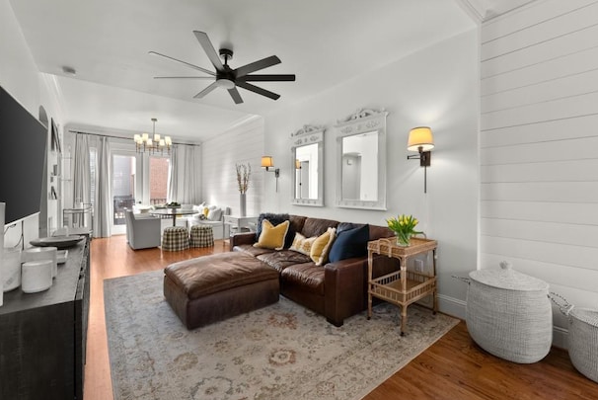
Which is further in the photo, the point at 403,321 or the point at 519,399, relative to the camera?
the point at 403,321

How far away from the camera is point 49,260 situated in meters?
1.65

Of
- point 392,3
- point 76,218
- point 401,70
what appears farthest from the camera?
point 76,218

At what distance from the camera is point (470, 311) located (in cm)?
234

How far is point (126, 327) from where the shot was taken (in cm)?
257

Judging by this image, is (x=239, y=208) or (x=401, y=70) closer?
(x=401, y=70)

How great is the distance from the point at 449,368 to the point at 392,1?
2.93 m

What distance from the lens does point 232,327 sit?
8.50ft

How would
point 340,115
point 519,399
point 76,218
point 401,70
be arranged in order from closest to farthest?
1. point 519,399
2. point 401,70
3. point 340,115
4. point 76,218

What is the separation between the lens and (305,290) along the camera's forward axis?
2.93 m

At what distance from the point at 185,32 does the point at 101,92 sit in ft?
9.72

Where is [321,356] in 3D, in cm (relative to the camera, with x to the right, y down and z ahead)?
(17, 121, 217)

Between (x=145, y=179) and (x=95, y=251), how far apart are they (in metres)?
2.87

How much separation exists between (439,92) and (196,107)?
439 centimetres

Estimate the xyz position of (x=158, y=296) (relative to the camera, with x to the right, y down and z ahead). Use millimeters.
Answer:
(-1689, 1157, 3282)

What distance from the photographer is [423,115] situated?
3.08 metres

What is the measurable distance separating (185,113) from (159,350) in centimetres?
496

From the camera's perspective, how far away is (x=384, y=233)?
3208 millimetres

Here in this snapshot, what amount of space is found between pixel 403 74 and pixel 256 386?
3437mm

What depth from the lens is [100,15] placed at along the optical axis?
95.3 inches

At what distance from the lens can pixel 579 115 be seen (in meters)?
2.16

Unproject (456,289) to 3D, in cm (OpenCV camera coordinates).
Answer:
(161, 91, 286)

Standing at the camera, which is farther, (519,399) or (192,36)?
(192,36)
